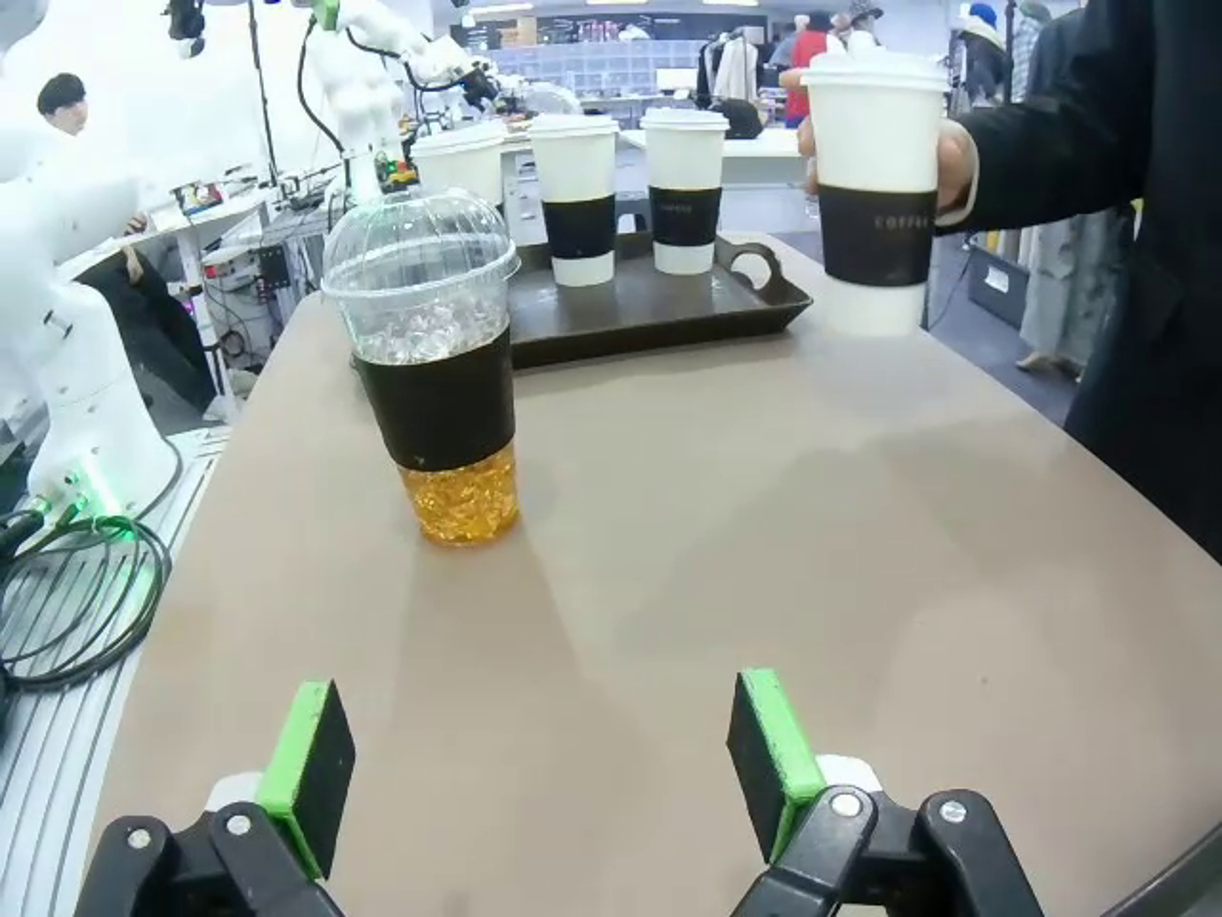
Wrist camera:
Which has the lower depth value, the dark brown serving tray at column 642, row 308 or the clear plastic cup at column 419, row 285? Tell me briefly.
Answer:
The clear plastic cup is the nearer one.
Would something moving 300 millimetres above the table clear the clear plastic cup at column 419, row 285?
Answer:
yes
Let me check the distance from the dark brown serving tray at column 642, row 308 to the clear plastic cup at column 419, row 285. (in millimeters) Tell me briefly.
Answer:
I get 379 millimetres.
